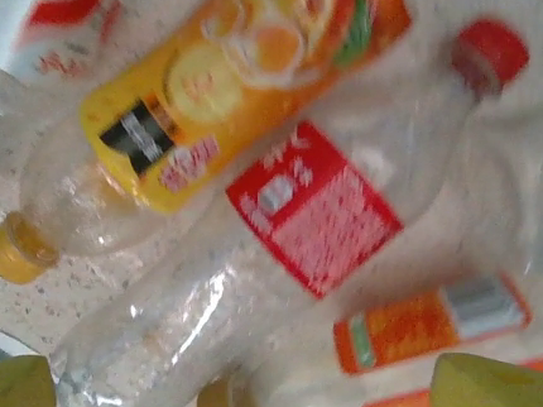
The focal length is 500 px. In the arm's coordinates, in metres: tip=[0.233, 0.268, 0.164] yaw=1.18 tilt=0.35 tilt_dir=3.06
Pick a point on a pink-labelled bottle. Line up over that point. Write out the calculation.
Pink-labelled bottle: at (292, 234)
Where the gripper would land: (268, 256)
Gap right in the image: about 0.009 m
Gap up in the image: about 0.009 m
Image right, in the arm's axes = (cos(yaw), sin(yaw)) = (cos(1.18), sin(1.18)) = (0.381, 0.925)
Image up, in the arm's axes = (-sin(yaw), cos(yaw)) = (-0.925, 0.381)
Move = gap right * image right + gap up * image up = 0.009 * (0.381, 0.925) + 0.009 * (-0.925, 0.381) = (-0.005, 0.012) m
New position = tip + move = (0.233, 0.268) + (-0.005, 0.012) = (0.228, 0.280) m
Length of the move = sqrt((-0.005)^2 + 0.012^2) = 0.013 m
Lined up already (within 0.02 m)? 0.013 < 0.02, so yes
